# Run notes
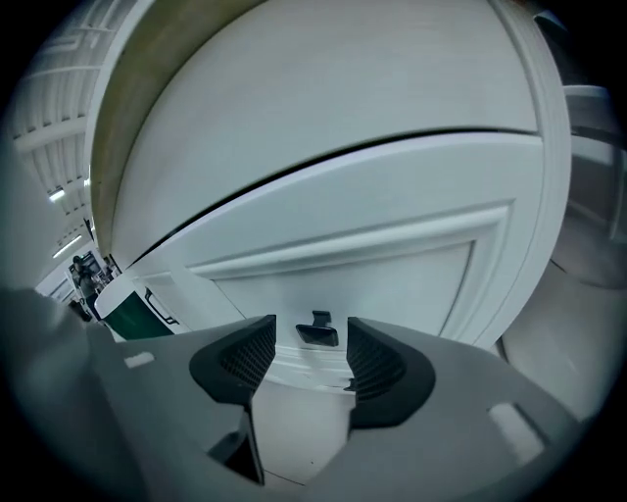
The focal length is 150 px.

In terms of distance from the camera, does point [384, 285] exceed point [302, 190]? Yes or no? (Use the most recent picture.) yes
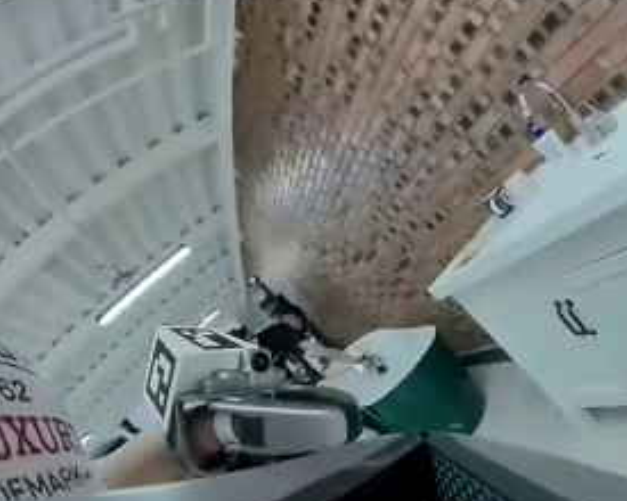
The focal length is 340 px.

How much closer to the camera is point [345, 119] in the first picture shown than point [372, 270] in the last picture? 248.6 centimetres
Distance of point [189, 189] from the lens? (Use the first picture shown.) 8.3 centimetres
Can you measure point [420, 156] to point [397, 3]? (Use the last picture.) 66.8 centimetres
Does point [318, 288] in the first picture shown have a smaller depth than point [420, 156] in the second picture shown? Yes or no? yes
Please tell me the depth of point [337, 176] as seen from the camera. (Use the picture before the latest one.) 6.2 centimetres
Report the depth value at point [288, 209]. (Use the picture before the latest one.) 7.6 centimetres
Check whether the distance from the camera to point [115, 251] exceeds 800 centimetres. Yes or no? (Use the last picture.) no
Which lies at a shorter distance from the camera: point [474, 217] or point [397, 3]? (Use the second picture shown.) point [397, 3]
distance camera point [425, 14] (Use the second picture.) 109.7 centimetres
